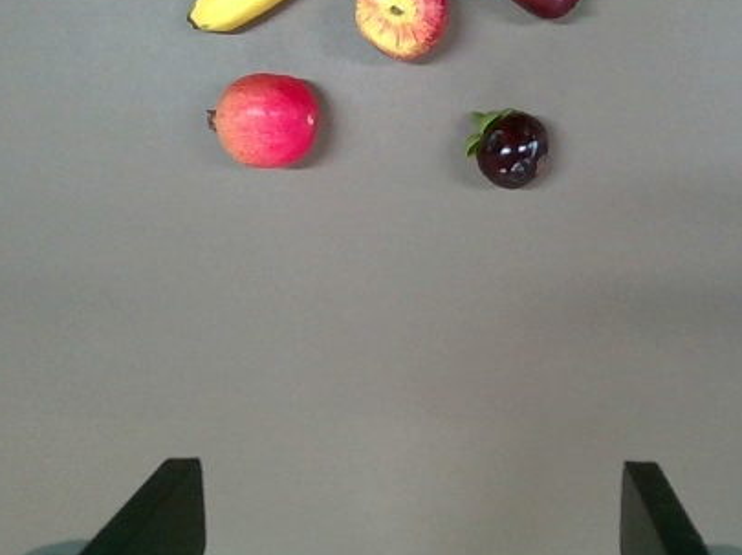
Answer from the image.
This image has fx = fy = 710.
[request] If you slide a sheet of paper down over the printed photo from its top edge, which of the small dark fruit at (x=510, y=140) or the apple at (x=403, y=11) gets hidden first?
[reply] The apple
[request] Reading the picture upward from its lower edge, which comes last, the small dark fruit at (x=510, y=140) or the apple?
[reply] The apple
